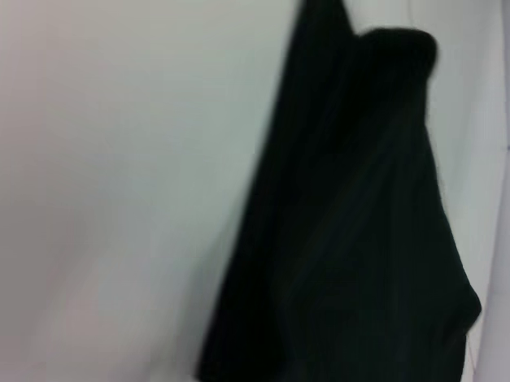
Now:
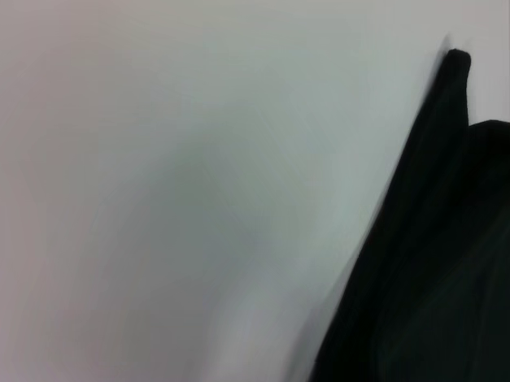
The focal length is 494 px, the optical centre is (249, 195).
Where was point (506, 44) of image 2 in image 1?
out of view
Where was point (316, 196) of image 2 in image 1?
[192, 134]
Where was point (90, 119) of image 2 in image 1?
out of view
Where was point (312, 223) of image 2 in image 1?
[193, 162]
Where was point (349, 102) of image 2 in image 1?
[212, 31]
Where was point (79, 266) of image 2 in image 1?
out of view
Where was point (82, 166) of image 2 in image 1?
out of view
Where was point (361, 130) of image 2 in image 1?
[234, 59]
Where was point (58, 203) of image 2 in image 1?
out of view
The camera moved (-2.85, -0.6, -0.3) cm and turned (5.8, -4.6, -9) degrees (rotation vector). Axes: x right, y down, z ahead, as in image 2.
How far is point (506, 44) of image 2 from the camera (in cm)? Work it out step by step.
Match in image 1: out of view, so can't triangulate
Depth: about 36.6 cm
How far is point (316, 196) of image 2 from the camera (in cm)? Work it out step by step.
Match in image 1: (192, 134)
Lens distortion: small
Without the rotation = (192, 134) rotated by (-5.8, 4.6, 9) degrees = (238, 179)
Parallax in x = 238 - 316 = -78 px
Pixels from centre = 238 - 249 = -11 px
Depth = (focal length * move right - pixels from centre * move ahead) / parallax = (494 * (-2.85) - (-11) * (-0.3)) / (-78) = (-1407.9 - 3.3) / (-78) = -1411.2 / (-78) = 18.1 cm
